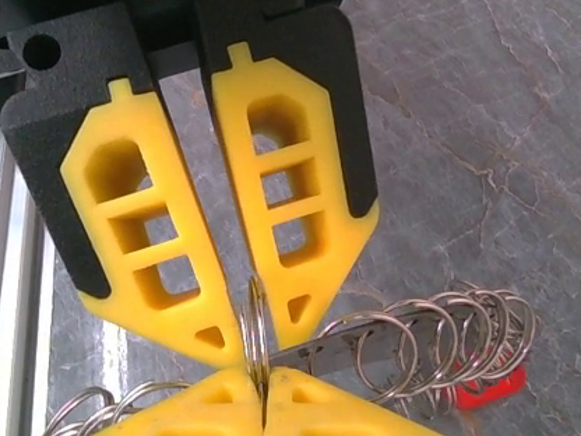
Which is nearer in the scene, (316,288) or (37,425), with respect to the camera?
(316,288)

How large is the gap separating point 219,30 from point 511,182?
0.790 ft

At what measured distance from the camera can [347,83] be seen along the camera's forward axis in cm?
10.2

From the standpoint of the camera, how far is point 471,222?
28.7 centimetres

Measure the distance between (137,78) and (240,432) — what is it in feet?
0.201

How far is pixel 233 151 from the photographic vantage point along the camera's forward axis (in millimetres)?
101

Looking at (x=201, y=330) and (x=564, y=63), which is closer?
(x=201, y=330)

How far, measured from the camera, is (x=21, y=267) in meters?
0.297

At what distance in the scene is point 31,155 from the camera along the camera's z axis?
0.094 meters

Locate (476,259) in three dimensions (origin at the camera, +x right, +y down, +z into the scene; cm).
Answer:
(9.3, 2.0, 27.8)

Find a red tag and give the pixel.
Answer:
(496, 389)

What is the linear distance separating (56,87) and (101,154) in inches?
0.55

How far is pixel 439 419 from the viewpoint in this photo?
0.245m

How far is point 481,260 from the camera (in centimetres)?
27.7

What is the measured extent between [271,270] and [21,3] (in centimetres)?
6.7

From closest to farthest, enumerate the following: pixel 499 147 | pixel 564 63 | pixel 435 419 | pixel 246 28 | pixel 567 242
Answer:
pixel 246 28 → pixel 435 419 → pixel 567 242 → pixel 499 147 → pixel 564 63

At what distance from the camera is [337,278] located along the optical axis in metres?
0.113

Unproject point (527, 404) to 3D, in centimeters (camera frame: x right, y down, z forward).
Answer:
(10.3, 8.1, 24.5)
